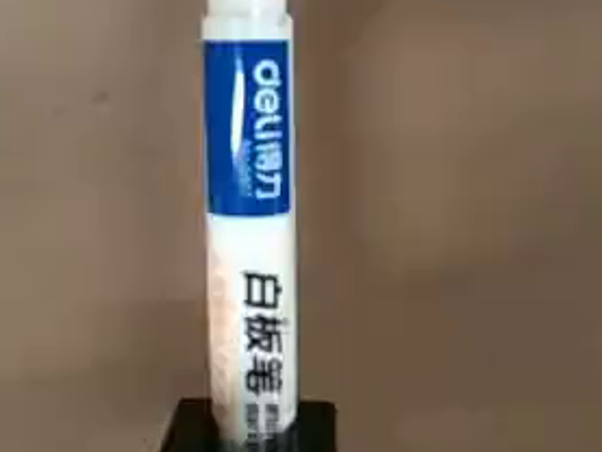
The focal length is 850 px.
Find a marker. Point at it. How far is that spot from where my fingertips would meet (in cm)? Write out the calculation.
Where the fingertips would meet: pixel (259, 446), depth ≈ 15.6 cm
Marker: pixel (248, 129), depth ≈ 12.7 cm
Forward = object depth − fingertip depth = 12.7 − 15.6 = -2.9 cm
Right of the fingertips ≈ 0.0 cm
Down from the fingertips ≈ -5.7 cm
Total distance = √(forward² + right² + down²) = √((-2.9)² + 0.0² + (-5.7)²) = 6.4 cm
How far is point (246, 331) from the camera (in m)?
0.132
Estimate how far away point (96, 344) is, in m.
0.184
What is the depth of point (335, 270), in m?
0.180
